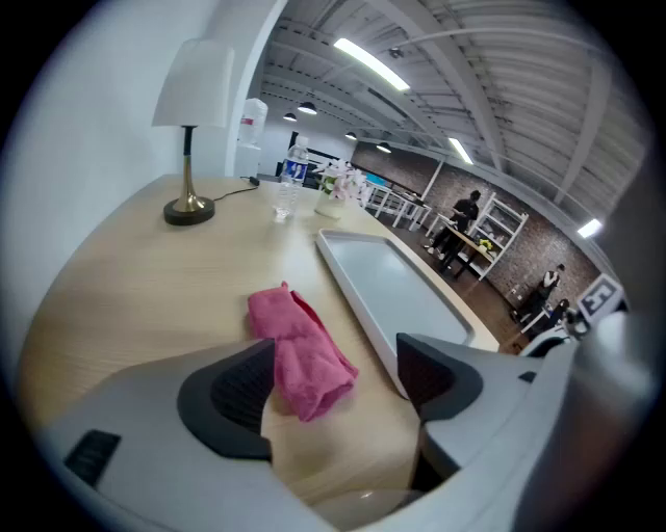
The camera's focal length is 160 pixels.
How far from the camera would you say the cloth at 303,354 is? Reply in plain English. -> The depth is 0.5 feet.
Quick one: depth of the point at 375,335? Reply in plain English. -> Maybe 0.7 feet.
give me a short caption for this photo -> a gripper over a pink cloth and a white tray on a wooden table.
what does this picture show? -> it shows a gripper's view of a wooden table with a pink cloth next to a white tray, with a lamp, bottle and flowers further back.
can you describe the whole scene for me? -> a gripper with black-tipped fingers is reaching over a light wooden table that holds a crumpled pink cloth, a white tray, a lamp, a clear plastic bottle and some flowers in a vase. behind it is a big room with a brick wall, white shelving and a couple of people in dark clothes. bright strip lights and hanging lamps run along the white ceiling.
